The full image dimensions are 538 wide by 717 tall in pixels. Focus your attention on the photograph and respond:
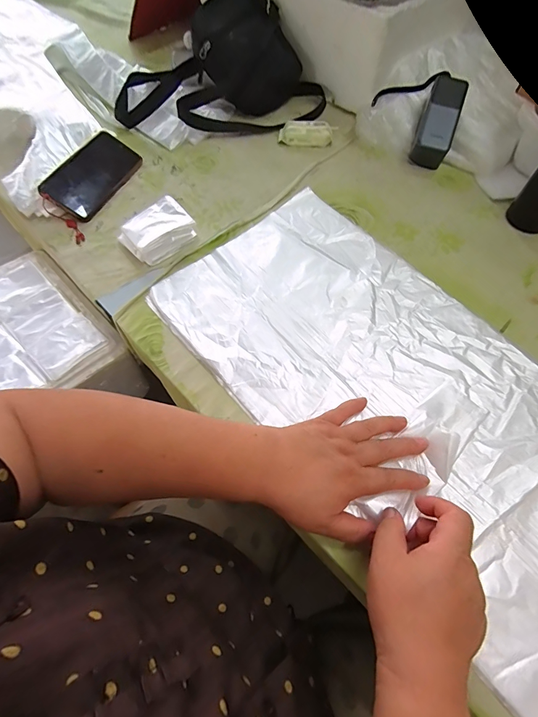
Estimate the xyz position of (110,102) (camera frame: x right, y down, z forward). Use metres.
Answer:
(-0.310, -0.501, 0.690)

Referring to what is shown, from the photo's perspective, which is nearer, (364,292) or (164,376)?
(164,376)

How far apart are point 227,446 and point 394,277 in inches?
13.01

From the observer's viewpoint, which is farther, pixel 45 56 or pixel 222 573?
pixel 45 56

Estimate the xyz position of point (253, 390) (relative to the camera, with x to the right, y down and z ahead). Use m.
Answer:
(-0.018, 0.036, 0.404)

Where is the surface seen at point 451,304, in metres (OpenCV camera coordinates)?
(0.239, -0.071, 0.461)

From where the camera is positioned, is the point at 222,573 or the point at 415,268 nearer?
the point at 222,573

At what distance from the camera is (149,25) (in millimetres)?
808

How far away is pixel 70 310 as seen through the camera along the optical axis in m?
0.510

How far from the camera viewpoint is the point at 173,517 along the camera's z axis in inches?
16.65

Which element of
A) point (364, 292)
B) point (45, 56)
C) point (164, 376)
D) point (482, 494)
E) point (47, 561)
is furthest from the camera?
point (45, 56)

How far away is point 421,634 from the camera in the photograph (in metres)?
0.237

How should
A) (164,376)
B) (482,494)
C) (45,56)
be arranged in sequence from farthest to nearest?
1. (45,56)
2. (164,376)
3. (482,494)

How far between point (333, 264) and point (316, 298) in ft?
0.214

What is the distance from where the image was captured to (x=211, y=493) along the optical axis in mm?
297

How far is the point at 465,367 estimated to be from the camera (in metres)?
0.420

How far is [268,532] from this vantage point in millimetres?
458

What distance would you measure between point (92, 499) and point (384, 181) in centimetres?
59.4

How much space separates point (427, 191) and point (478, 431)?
391 mm

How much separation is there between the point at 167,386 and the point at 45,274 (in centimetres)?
30.2

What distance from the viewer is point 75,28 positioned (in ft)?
2.274

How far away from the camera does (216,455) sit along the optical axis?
0.294m

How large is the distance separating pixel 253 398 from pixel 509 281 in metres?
0.391
